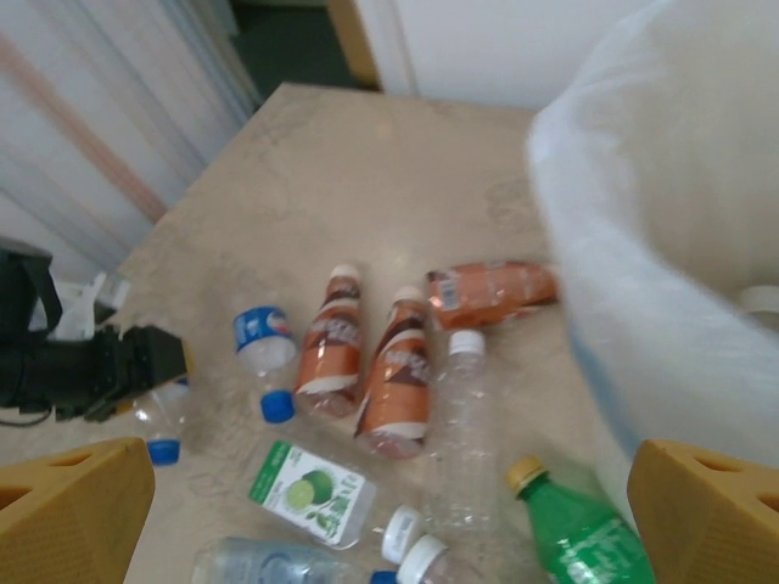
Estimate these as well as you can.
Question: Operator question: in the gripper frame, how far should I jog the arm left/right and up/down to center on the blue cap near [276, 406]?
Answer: It's 104 mm to the left and 219 mm down.

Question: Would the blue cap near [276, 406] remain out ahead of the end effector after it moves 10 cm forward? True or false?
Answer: true

